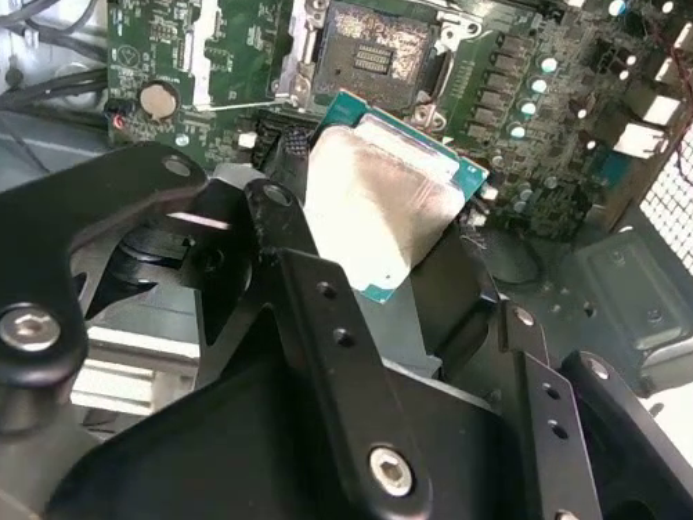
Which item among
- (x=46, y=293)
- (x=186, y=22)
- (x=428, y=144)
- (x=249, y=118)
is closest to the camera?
(x=46, y=293)

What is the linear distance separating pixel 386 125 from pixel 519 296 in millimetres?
212

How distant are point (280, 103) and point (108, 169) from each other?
23.2 cm

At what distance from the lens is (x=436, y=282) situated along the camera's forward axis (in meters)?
0.14

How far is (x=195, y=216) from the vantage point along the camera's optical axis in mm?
102

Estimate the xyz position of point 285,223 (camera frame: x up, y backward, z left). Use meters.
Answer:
(0.007, -0.104, 0.012)

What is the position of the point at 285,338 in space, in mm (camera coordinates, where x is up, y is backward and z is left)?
(-11, -81, 9)

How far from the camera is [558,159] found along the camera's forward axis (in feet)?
1.09

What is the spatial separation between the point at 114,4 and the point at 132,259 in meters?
0.24

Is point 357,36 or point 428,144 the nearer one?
point 428,144

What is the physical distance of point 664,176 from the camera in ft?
0.97

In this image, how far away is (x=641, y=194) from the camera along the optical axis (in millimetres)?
310

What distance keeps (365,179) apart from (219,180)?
0.04 metres

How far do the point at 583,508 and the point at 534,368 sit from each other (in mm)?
29

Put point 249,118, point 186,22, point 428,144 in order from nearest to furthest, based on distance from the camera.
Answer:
1. point 428,144
2. point 186,22
3. point 249,118

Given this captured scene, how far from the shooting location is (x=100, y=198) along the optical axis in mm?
84

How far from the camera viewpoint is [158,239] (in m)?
0.10

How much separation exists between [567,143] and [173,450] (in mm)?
319

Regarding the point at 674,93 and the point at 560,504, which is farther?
the point at 674,93

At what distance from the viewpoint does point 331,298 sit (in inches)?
3.46

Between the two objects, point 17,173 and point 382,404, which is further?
point 17,173

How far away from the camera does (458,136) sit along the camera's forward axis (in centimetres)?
32.4

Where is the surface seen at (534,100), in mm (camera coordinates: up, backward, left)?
(91, -309, -107)
